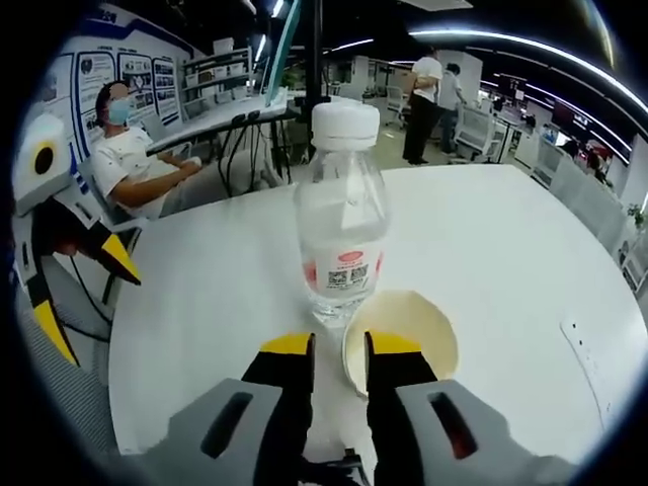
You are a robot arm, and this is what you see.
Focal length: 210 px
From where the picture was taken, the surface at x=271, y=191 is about 14.3 inches away.
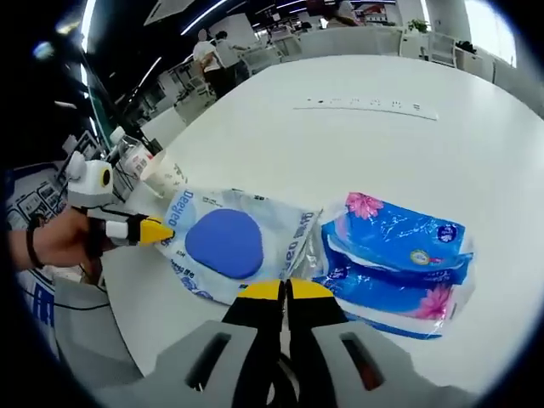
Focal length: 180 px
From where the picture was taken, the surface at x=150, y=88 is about 127.4 inches away.
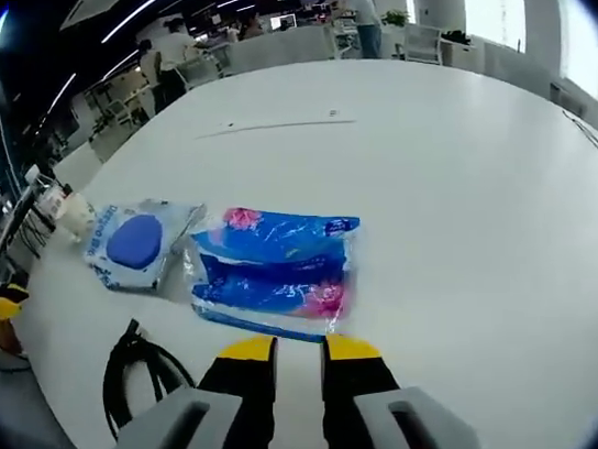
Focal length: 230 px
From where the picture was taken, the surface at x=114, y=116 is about 129.2 inches away.
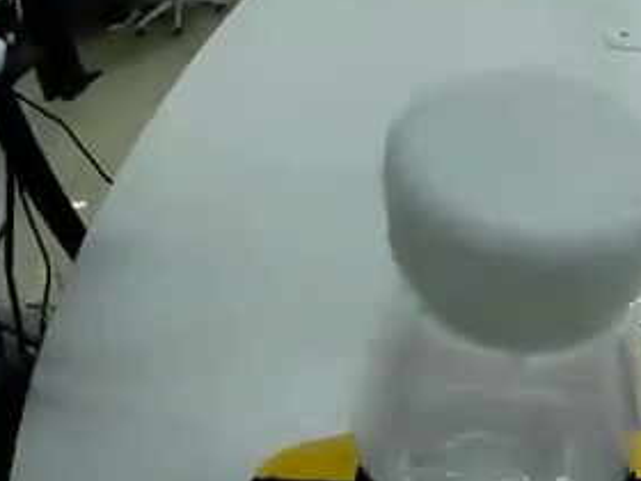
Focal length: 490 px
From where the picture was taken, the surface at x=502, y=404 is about 2.9 inches away.
